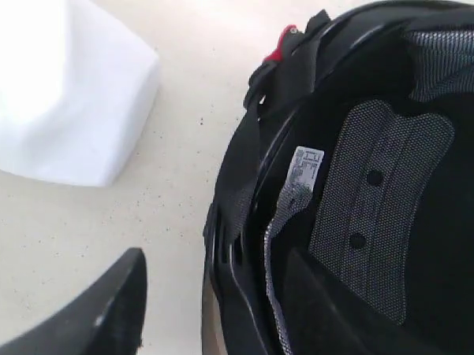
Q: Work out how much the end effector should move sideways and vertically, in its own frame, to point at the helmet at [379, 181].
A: right by 127 mm, then down by 42 mm
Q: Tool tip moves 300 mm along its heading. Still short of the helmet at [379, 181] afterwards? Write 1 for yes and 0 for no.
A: 0
